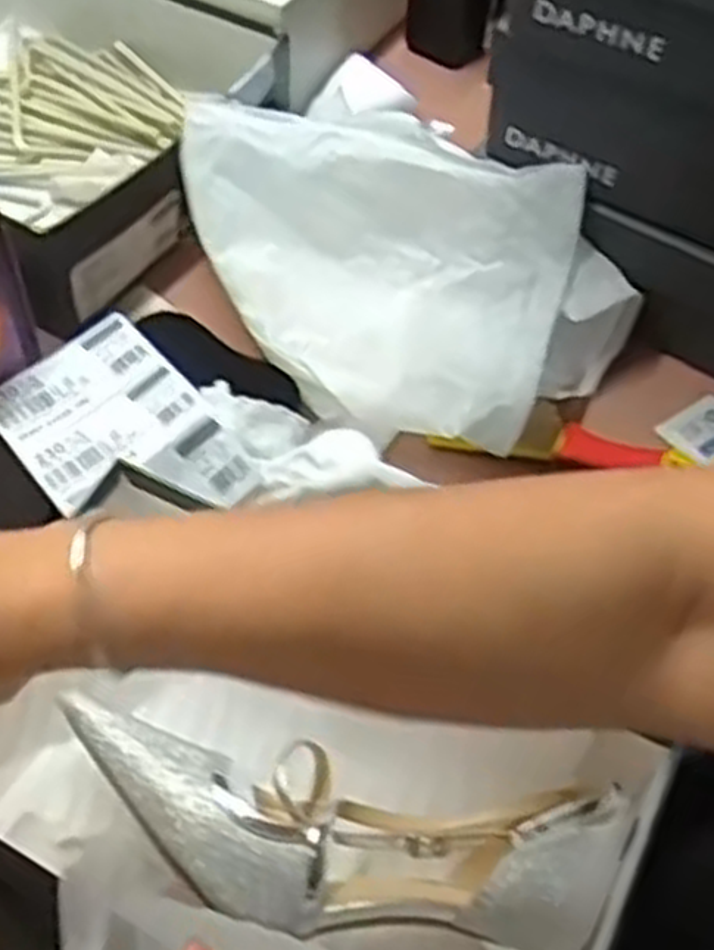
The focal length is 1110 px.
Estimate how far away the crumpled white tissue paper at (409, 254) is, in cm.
69.4
